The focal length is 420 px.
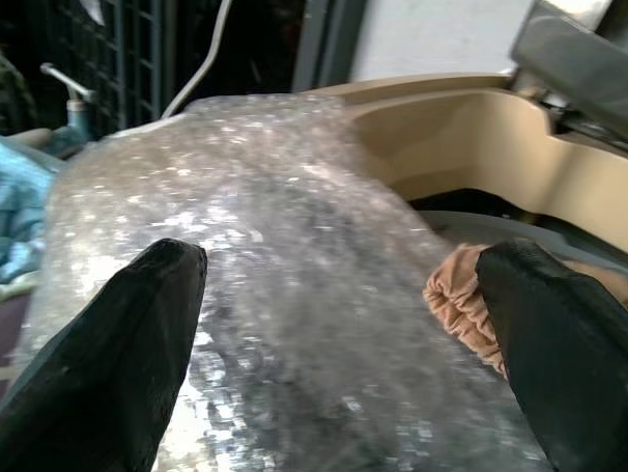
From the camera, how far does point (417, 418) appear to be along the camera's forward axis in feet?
0.402

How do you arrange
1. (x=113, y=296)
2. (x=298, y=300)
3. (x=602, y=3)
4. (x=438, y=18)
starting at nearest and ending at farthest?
(x=113, y=296) < (x=298, y=300) < (x=602, y=3) < (x=438, y=18)

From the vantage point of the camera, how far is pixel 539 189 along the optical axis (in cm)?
36.6

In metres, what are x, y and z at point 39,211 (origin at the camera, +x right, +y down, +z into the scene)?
(-0.336, -0.031, 0.514)

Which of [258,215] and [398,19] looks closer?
[258,215]

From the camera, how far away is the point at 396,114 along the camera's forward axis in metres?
0.280

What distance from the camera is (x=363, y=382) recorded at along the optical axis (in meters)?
0.125

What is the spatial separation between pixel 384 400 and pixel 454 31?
574mm

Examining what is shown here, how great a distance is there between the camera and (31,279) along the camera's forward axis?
0.408 meters

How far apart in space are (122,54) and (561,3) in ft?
4.133

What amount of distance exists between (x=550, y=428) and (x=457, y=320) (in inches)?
1.36

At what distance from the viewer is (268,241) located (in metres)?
0.154

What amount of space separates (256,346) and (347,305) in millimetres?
32

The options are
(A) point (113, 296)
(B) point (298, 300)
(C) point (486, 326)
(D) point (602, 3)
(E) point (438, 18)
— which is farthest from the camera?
(E) point (438, 18)

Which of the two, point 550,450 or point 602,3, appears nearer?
point 550,450

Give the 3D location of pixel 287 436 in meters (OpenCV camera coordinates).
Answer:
(-0.008, 0.059, 0.126)

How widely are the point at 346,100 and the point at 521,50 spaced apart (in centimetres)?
20.8

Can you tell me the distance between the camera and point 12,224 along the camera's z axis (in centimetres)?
49.6

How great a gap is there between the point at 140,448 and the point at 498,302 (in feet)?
0.250

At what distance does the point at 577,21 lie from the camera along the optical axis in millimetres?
325

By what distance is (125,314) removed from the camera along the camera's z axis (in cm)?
6.5

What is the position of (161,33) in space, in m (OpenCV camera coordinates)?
(-0.425, -0.563, 1.160)

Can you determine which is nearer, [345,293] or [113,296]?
[113,296]
